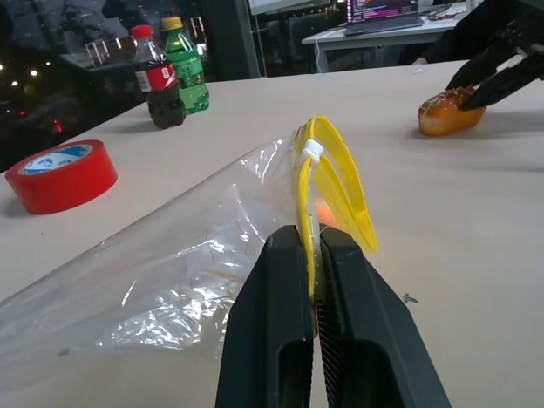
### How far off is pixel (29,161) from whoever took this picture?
402 mm

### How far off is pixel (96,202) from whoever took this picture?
378 mm

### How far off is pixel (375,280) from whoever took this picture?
70 mm

